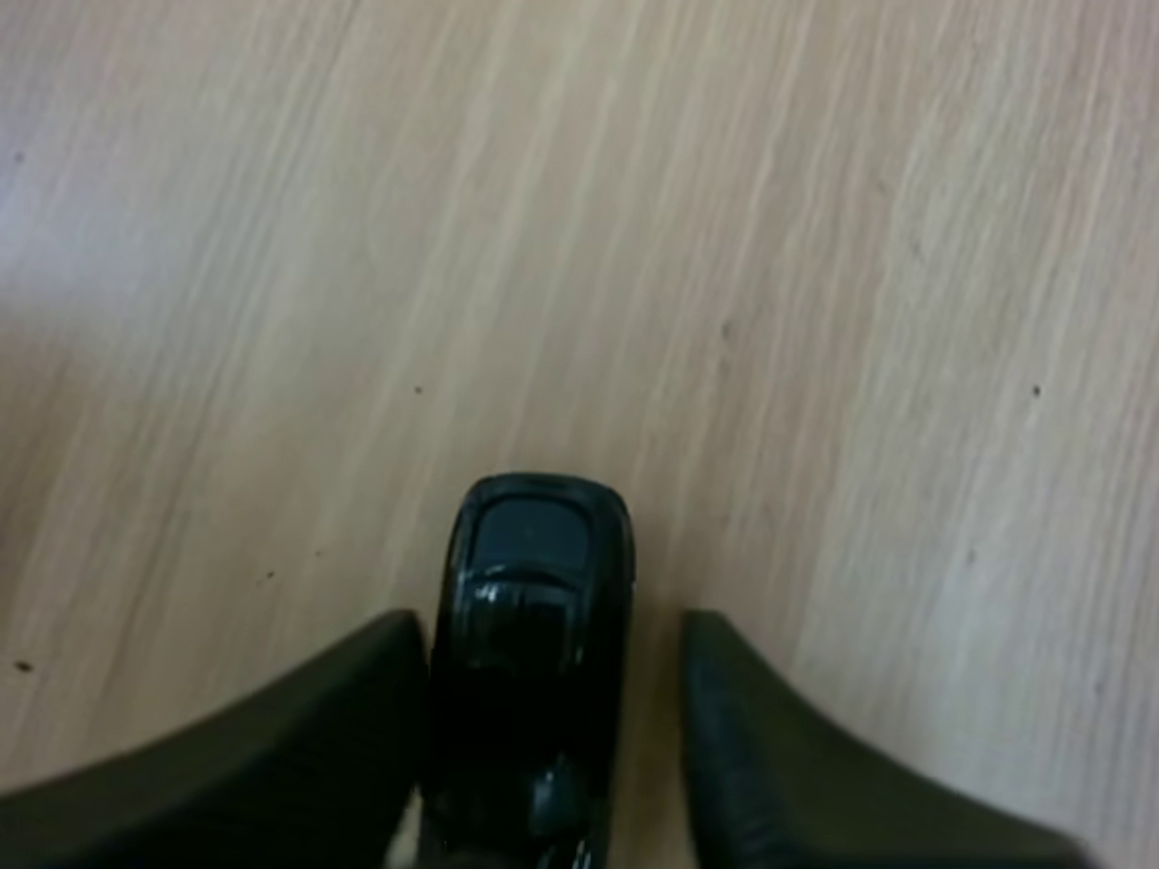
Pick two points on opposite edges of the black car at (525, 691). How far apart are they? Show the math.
Actual size ≈ 5.1 cm
Edges: (507, 863), (548, 475)
Size in pixels = √((548 - 507)² + (863 - 475)²) = 390 px
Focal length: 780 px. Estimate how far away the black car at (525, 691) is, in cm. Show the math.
Distance from the camera = focal length · actual size / size in pixels = 780 · 5.1 / 390 = 10.2 cm
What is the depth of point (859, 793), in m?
0.06
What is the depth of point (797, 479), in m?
0.13
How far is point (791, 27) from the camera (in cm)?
14.1
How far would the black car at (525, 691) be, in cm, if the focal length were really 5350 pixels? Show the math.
Distance from the camera = focal length · actual size / size in pixels = 5350 · 5.1 / 390 = 70.0 cm
